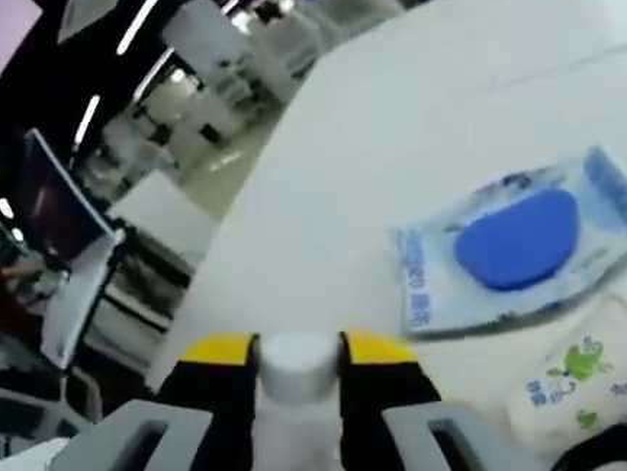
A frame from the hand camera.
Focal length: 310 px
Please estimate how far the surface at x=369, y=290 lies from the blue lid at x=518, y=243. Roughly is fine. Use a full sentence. A straight line from the surface at x=369, y=290 to the blue lid at x=518, y=243 would be 14 centimetres long.
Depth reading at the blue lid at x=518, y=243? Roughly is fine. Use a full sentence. From the viewpoint of this photo, the blue lid at x=518, y=243 is 20 centimetres away.
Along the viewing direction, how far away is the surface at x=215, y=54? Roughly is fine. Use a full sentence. From the lens, the surface at x=215, y=54 is about 431 centimetres away.
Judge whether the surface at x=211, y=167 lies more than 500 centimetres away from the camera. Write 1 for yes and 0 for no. 0
